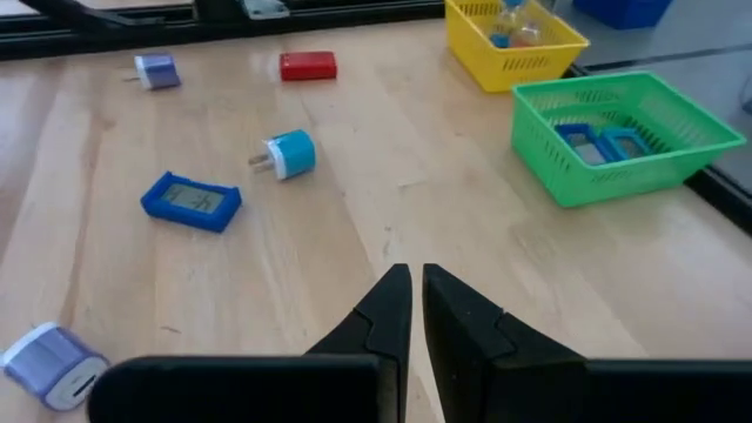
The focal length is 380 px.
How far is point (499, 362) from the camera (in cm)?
5.7
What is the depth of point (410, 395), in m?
0.213
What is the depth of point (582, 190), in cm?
29.3
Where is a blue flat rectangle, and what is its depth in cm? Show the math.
Location: (190, 200)
Opposite edges: (145, 191), (236, 212)
Apparent size = √((236 - 145)² + (212 - 191)²) = 93 px
True size ≈ 6.7 cm
Distance = focal length × true size / apparent size = 380 × 6.7 / 93 = 27.4 cm
